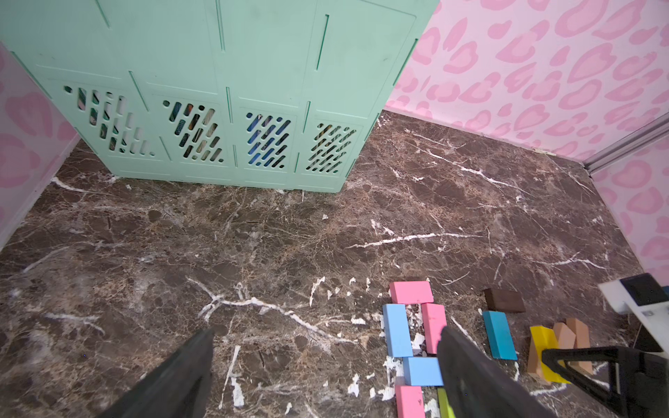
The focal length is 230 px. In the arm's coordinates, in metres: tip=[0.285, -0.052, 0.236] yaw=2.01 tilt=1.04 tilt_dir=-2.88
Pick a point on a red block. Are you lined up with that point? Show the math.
Red block: pixel (407, 292)
Spot straight below the gripper: (272, 354)
Offset right in the image ≈ 0.182 m
Offset up in the image ≈ 0.072 m
Image right, in the arm's axes = (cos(yaw), sin(yaw)) = (cos(2.01), sin(2.01)) = (-0.425, 0.905)
Image up, in the arm's axes = (-sin(yaw), cos(yaw)) = (-0.905, -0.425)
Move = offset right * image right + offset up * image up = 0.182 * (-0.425, 0.905) + 0.072 * (-0.905, -0.425) = (-0.143, 0.134) m
Goal = tip + move = (0.285, -0.052) + (-0.143, 0.134) = (0.142, 0.082) m
Length of the move = sqrt((-0.143)^2 + 0.134^2) = 0.196 m
Lined up (within 0.02 m)? 0.196 >= 0.02, so no
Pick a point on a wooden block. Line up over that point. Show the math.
Wooden block: pixel (505, 301)
Spot straight below the gripper: (272, 354)
Offset right in the image ≈ 0.362 m
Offset up in the image ≈ 0.071 m
Image right, in the arm's axes = (cos(yaw), sin(yaw)) = (cos(2.01), sin(2.01)) = (-0.425, 0.905)
Image up, in the arm's axes = (-sin(yaw), cos(yaw)) = (-0.905, -0.425)
Move = offset right * image right + offset up * image up = 0.362 * (-0.425, 0.905) + 0.071 * (-0.905, -0.425) = (-0.218, 0.297) m
Goal = tip + move = (0.285, -0.052) + (-0.218, 0.297) = (0.067, 0.245) m
Length of the move = sqrt((-0.218)^2 + 0.297^2) = 0.368 m
Lined up before moving (within 0.02 m)? 0.368 >= 0.02, so no
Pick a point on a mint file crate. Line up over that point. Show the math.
Mint file crate: pixel (219, 92)
Spot straight below the gripper: (272, 354)
Offset right in the image ≈ -0.091 m
Offset up in the image ≈ 0.206 m
Image right, in the arm's axes = (cos(yaw), sin(yaw)) = (cos(2.01), sin(2.01)) = (-0.425, 0.905)
Image up, in the arm's axes = (-sin(yaw), cos(yaw)) = (-0.905, -0.425)
Move = offset right * image right + offset up * image up = -0.091 * (-0.425, 0.905) + 0.206 * (-0.905, -0.425) = (-0.148, -0.170) m
Goal = tip + move = (0.285, -0.052) + (-0.148, -0.170) = (0.137, -0.222) m
Length of the move = sqrt((-0.148)^2 + (-0.170)^2) = 0.225 m
Lined up before moving (within 0.02 m)? 0.225 >= 0.02, so no
